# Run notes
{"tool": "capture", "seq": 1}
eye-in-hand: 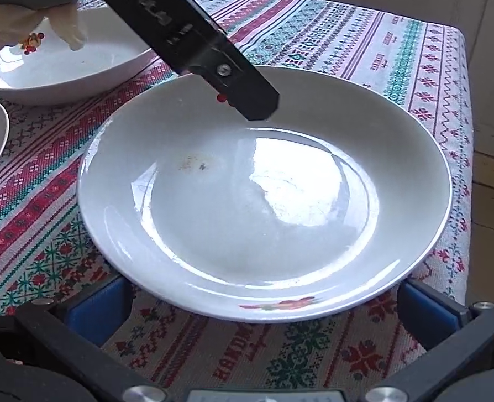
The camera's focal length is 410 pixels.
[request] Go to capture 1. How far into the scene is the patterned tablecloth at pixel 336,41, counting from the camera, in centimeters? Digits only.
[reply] 38.5
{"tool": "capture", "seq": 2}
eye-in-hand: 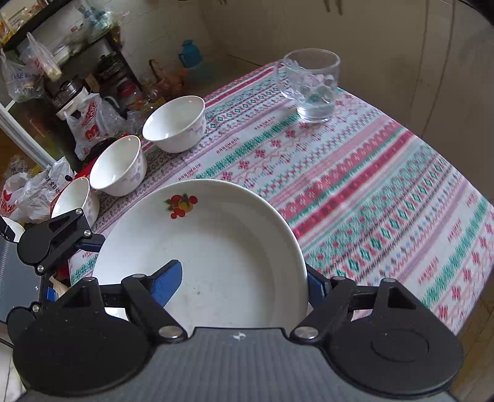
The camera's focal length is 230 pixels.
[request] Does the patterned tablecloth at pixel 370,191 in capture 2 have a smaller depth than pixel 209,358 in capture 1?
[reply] no
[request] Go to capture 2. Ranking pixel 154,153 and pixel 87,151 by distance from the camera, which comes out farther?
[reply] pixel 87,151
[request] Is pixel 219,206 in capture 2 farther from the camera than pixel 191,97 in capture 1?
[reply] no
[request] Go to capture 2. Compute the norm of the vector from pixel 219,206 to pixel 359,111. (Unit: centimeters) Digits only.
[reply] 30.3
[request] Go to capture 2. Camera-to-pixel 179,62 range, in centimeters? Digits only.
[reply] 148.0
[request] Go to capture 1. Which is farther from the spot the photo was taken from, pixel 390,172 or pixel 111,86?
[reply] pixel 111,86
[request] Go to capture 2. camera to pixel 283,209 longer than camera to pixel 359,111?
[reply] no
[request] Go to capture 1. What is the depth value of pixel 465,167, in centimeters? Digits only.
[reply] 24.3
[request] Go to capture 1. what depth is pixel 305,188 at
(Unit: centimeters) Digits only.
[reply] 21.9
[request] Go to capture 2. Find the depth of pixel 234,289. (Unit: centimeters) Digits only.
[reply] 14.5
